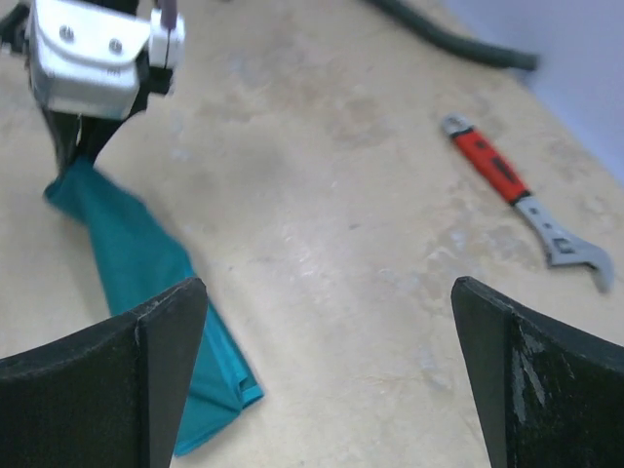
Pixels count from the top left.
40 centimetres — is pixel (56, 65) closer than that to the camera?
yep
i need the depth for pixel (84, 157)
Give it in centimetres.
Roughly 32.1 centimetres from the viewpoint.
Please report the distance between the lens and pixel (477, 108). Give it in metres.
Looks like 0.528 metres.
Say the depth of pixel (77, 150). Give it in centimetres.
About 31.8 centimetres from the camera.
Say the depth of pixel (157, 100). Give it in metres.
Roughly 0.472 metres.
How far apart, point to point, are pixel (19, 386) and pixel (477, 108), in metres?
That's roughly 0.560 metres.
